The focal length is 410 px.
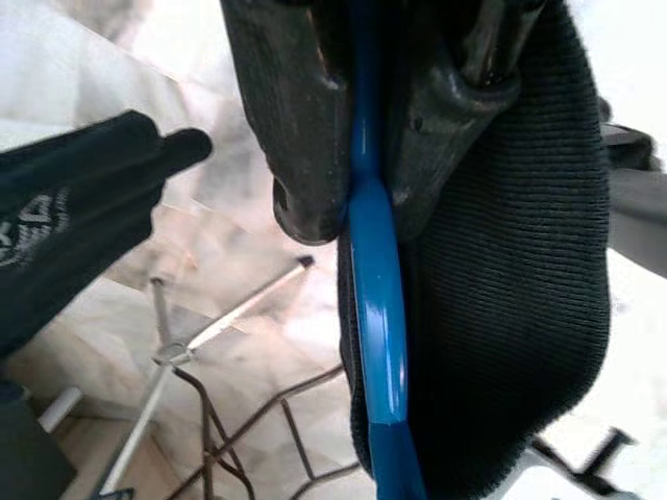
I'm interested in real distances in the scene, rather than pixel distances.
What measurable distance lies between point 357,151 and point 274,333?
1.07 m

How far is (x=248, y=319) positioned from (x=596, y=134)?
1077mm

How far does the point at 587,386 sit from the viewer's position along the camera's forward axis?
0.317ft

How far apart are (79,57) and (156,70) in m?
0.19

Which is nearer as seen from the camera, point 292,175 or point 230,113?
point 292,175

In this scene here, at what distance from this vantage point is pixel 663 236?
0.26 m

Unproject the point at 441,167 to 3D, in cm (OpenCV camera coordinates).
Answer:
(1.7, -1.4, 6.6)

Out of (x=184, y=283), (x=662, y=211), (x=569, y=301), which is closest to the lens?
(x=569, y=301)

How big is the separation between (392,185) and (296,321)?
39.92 inches

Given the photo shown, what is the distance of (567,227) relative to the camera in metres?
0.09

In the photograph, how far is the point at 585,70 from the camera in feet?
0.24

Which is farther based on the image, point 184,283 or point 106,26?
point 184,283

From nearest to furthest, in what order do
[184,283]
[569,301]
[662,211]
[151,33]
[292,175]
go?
1. [292,175]
2. [569,301]
3. [662,211]
4. [151,33]
5. [184,283]

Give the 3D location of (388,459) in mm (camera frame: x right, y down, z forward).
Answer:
(11, 40, 81)

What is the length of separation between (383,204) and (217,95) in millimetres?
904

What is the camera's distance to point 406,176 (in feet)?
0.23

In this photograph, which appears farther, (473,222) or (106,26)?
(106,26)

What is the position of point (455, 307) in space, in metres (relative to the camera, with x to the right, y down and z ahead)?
(0.032, 0.014, 0.109)

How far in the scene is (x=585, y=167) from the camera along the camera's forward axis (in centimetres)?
8.1

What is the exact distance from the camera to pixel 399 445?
8.1cm

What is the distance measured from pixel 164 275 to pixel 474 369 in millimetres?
1107

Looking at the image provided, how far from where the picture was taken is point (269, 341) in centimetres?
111.8

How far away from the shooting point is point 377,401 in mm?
82
